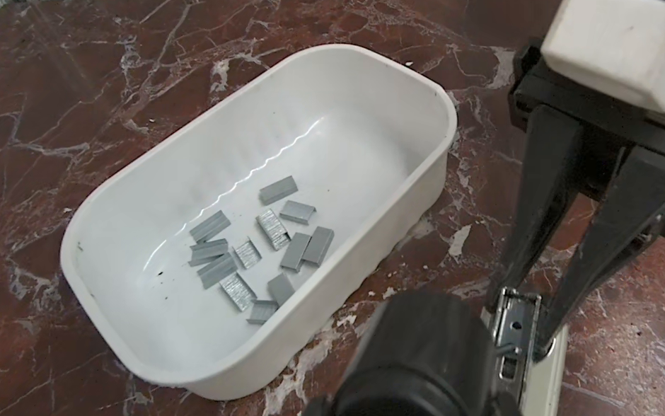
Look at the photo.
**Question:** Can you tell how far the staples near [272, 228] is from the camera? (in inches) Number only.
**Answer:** 14.4

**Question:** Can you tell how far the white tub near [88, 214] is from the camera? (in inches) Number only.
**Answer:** 13.0

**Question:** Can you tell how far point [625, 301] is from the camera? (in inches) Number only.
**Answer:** 11.1

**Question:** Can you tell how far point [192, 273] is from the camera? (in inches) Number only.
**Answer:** 14.3

